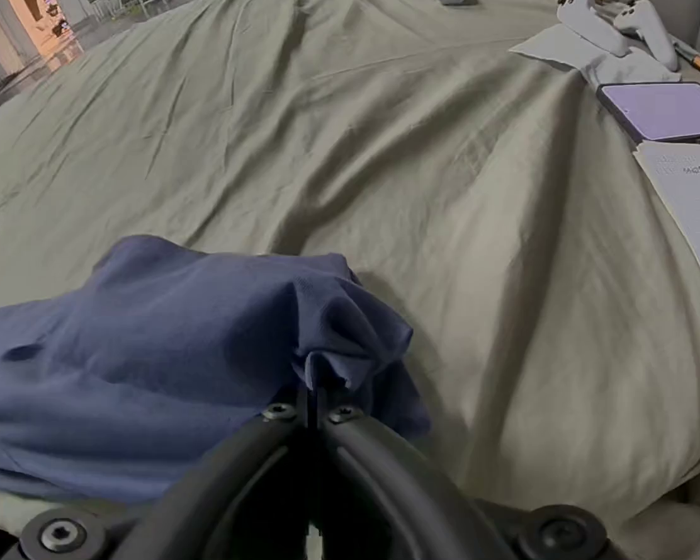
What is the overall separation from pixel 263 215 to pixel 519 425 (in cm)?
18.6

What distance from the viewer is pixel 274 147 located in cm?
25.7

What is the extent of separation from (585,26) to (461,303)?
1.277 feet

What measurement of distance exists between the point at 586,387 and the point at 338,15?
1.608ft

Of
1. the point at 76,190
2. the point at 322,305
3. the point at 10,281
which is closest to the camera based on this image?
the point at 322,305

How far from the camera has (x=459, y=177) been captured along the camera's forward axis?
8.35 inches

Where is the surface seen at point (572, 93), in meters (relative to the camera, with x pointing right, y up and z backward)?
(0.192, 0.148, -0.236)

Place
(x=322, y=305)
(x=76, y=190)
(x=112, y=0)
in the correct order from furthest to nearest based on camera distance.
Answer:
(x=112, y=0)
(x=76, y=190)
(x=322, y=305)

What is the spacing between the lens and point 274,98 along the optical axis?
0.30 m

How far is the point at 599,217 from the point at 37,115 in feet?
2.94

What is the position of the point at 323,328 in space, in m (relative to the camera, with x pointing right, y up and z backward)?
(-0.008, -0.015, -0.112)

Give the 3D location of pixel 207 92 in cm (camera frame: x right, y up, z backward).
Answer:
(-15.5, 20.5, -33.4)

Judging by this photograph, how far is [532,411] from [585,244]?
99mm

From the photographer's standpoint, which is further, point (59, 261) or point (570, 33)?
point (570, 33)

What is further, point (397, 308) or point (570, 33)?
point (570, 33)

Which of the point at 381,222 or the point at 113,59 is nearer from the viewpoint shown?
the point at 381,222

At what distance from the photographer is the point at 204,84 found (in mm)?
346

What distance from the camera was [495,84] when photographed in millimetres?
258

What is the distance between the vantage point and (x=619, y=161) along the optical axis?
7.91 inches

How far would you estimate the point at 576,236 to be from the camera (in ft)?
0.59

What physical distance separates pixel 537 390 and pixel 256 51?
0.45 meters

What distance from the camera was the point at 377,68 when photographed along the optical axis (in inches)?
11.66

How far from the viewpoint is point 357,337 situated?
11.8 cm
